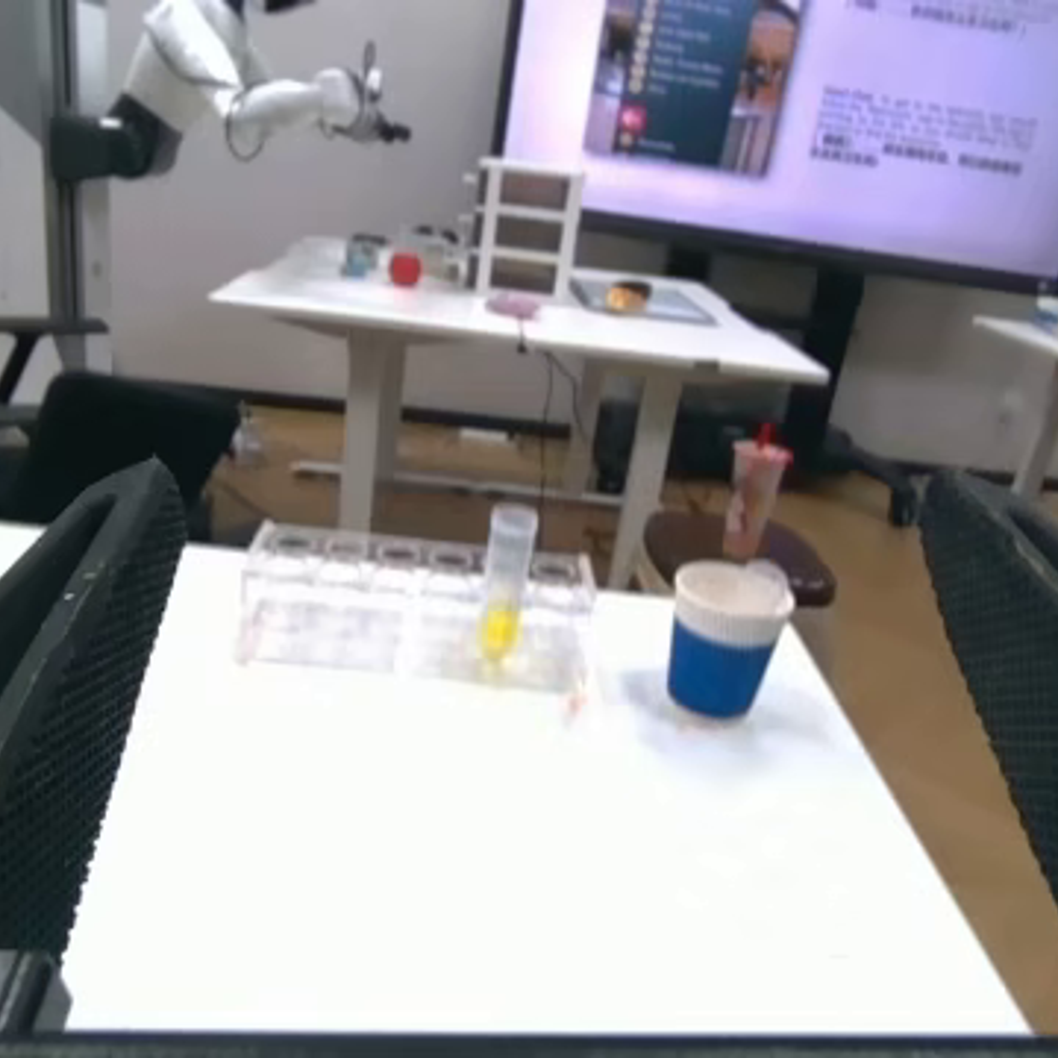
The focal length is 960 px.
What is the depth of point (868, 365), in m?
3.547
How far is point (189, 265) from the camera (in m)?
3.414
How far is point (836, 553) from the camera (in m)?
2.849
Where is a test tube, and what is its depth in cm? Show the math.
Location: (518, 518)
Edge pixels: (495, 661), (517, 506)
Span in pixels = √((517 - 495)² + (661 - 506)²) = 157 px
True span ≈ 10.8 cm
Distance from the camera = focal length × true span / span in pixels = 960 × 10.8 / 157 = 66.0 cm
